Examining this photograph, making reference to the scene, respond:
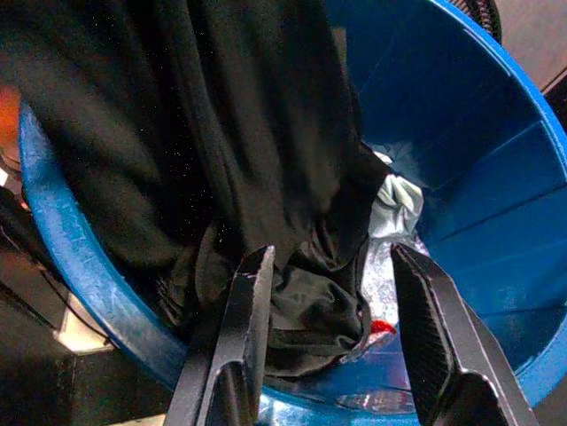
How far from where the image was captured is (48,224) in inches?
4.67

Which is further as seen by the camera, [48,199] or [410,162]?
[410,162]

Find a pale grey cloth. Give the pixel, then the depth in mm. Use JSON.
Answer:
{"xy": [394, 200], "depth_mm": 349}

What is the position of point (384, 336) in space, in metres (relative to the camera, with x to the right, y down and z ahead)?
(0.072, 0.093, 0.269)

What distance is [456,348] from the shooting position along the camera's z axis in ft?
0.223

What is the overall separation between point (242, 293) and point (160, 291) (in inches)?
4.65

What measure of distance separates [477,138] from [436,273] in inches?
10.73

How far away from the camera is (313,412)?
0.396ft

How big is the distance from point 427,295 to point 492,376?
2.0 centimetres

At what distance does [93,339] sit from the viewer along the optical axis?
61.5cm

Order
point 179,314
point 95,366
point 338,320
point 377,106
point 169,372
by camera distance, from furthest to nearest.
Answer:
point 95,366 > point 377,106 > point 338,320 > point 179,314 > point 169,372

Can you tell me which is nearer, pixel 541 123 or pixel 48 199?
pixel 48 199

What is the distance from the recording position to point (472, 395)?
2.59 inches

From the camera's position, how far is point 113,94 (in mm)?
117

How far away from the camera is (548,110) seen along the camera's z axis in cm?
26.4

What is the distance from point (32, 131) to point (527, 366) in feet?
0.727

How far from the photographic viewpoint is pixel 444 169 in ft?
1.159

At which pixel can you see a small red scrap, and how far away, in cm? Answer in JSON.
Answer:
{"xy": [381, 327], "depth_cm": 28.4}

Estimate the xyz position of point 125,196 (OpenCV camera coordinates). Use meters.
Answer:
(-0.063, -0.006, 0.138)
